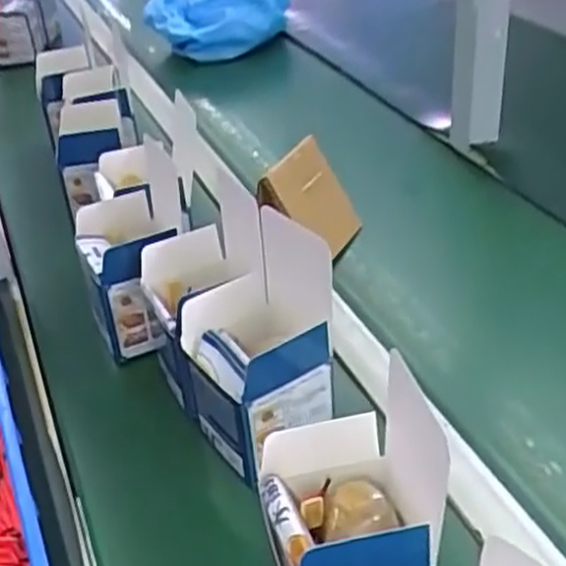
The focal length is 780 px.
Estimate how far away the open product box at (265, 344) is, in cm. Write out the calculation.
Opposite edges: (259, 209), (259, 465)
Real span ≈ 19.4 cm
Apparent span = 465 - 209 = 256 px
Distance = focal length · real span / apparent span = 780 · 19.4 / 256 = 59.1 cm
